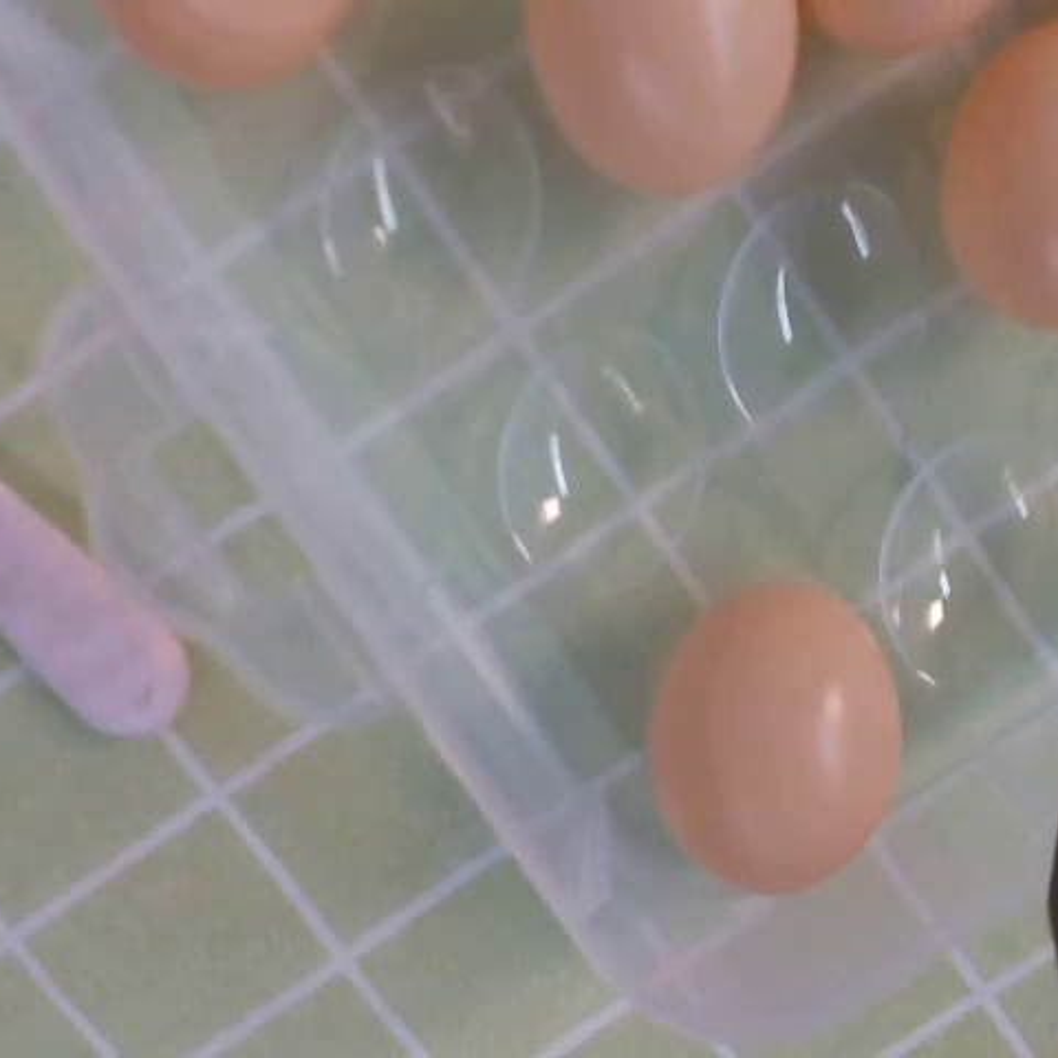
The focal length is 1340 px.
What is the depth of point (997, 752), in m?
0.261
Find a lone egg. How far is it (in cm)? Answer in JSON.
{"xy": [774, 735], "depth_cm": 21.5}
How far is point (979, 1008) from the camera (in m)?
0.267
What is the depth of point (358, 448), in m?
0.251
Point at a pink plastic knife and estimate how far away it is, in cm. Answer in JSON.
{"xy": [62, 620], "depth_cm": 24.3}
